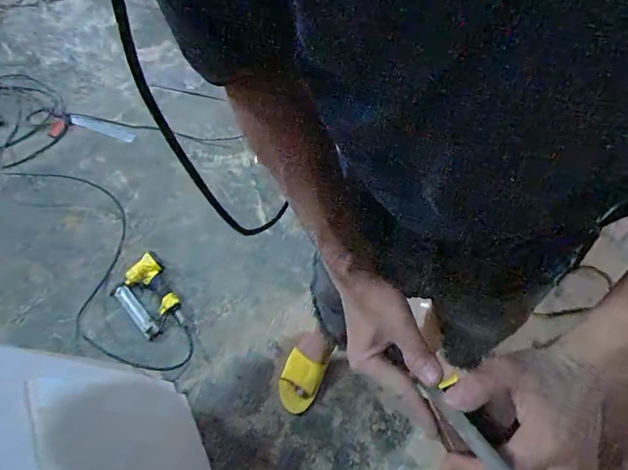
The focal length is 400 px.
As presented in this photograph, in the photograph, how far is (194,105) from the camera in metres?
1.723

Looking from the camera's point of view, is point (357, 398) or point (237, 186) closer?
point (357, 398)

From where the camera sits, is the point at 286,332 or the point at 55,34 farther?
the point at 55,34

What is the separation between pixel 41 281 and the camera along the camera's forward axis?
1294mm

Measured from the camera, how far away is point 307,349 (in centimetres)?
121.1

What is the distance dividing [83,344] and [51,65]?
1.322 meters

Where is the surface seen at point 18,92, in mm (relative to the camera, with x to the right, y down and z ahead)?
(-1224, -591, 1685)

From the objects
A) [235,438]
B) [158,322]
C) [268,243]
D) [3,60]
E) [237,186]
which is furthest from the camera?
[3,60]

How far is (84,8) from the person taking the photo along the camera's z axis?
6.443 feet

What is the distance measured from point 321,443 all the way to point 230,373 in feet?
1.055

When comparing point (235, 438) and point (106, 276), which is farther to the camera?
point (106, 276)

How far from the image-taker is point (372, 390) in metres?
1.155

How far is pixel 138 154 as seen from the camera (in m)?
1.514

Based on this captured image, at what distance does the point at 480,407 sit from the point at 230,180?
1.361 metres

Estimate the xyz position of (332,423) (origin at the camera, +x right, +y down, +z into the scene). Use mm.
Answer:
(51, 520, 1116)

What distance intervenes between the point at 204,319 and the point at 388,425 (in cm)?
62.0

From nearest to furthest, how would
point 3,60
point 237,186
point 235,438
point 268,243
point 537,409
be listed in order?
1. point 537,409
2. point 235,438
3. point 268,243
4. point 237,186
5. point 3,60

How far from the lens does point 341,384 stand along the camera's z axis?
116.4 centimetres

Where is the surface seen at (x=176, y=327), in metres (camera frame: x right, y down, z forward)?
(-0.416, 0.280, 1.231)

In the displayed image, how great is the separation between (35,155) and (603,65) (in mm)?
1796

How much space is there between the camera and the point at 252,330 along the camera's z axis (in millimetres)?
1258

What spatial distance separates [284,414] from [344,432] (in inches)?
6.76

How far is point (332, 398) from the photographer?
3.767 feet
